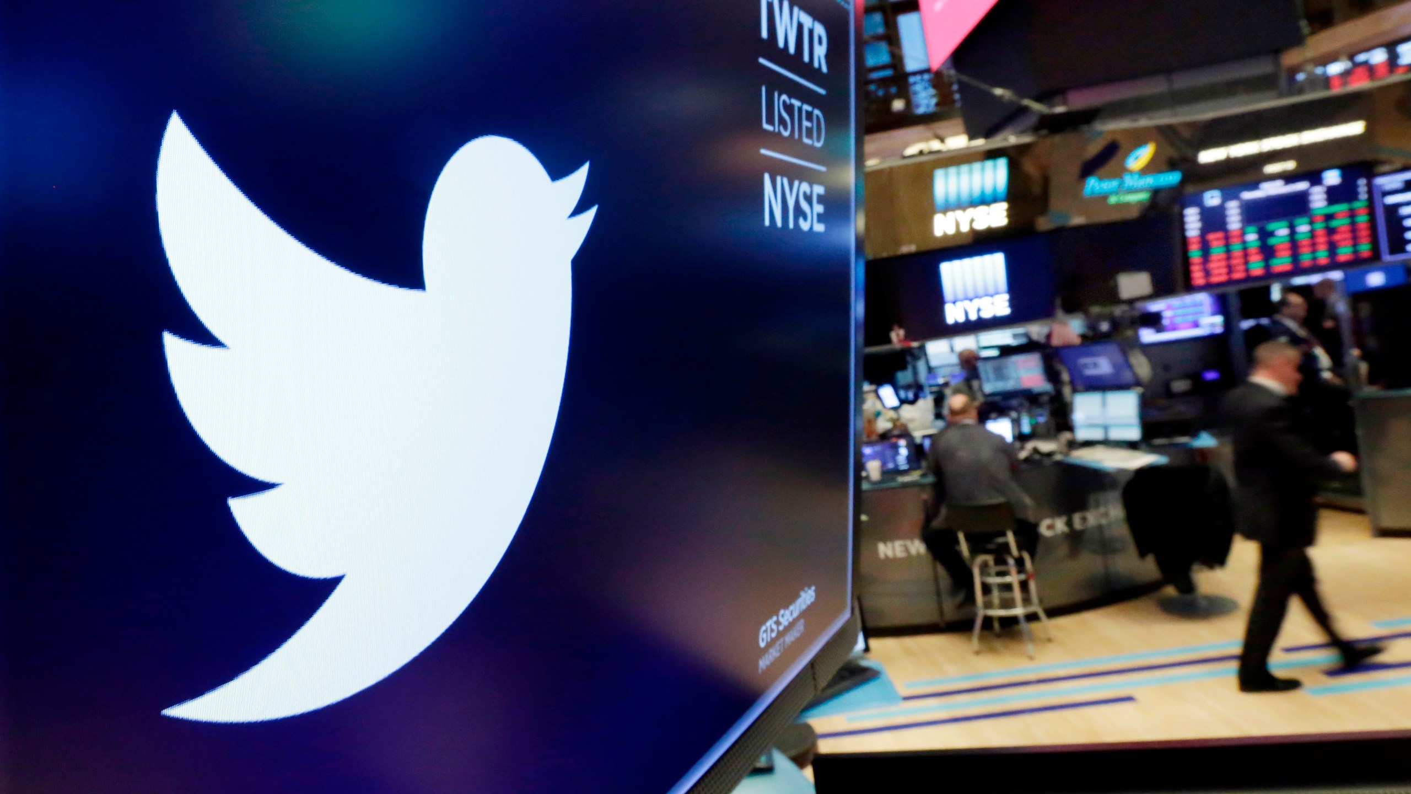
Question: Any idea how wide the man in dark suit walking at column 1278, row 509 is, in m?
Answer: Approximately 0.59 meters

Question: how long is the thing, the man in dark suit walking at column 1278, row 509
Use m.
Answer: Approximately 1.64 meters

